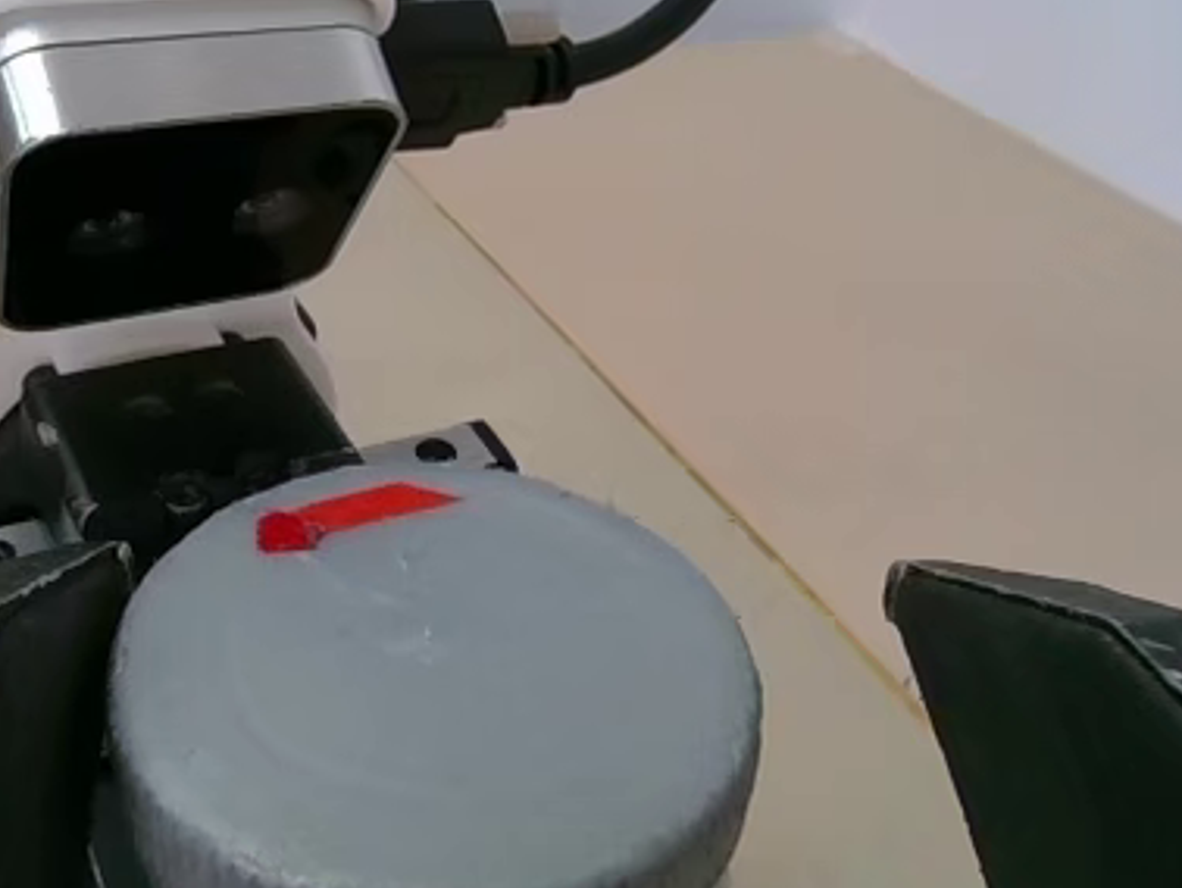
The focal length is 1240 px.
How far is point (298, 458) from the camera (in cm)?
15.0
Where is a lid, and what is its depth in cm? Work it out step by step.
Location: (429, 705)
Opposite edges: (117, 734), (758, 734)
Apparent span = 758 − 117 = 641 px
Physical span ≈ 4.4 cm
Depth = focal length × physical span / apparent span = 1240 × 4.4 / 641 = 8.5 cm
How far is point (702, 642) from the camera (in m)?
0.09
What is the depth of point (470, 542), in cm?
10.0
